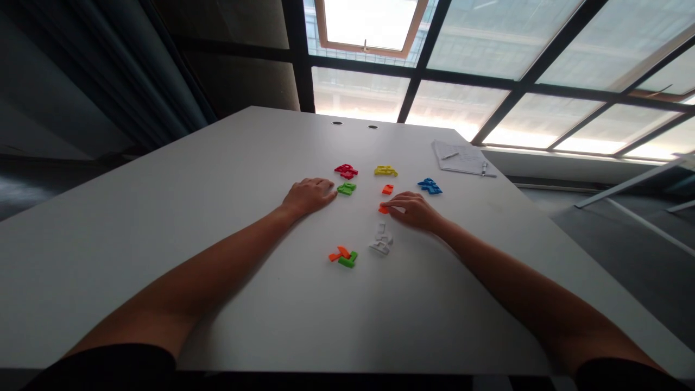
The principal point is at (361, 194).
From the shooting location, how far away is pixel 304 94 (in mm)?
1317

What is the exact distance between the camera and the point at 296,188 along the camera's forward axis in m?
0.420

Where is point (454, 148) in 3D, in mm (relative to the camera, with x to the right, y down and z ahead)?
(437, -289, 798)

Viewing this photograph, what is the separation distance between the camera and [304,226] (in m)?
0.370

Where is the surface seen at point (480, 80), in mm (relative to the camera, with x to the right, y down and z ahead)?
(897, -1150, 1273)

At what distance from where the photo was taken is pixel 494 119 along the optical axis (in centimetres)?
156.6

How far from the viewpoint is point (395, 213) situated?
1.346ft

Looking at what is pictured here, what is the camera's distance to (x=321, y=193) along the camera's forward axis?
419 millimetres

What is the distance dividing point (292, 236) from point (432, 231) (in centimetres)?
29.1

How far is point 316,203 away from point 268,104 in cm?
156.1

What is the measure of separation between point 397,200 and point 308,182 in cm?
23.6

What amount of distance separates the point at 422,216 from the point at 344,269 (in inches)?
8.25

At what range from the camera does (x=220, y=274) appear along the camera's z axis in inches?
10.59

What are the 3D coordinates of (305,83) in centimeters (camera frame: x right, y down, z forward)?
(-41.4, -108.9, 124.6)

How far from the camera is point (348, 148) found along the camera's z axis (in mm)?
906

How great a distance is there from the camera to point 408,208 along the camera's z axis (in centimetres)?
38.1

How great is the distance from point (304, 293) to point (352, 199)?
0.283 meters
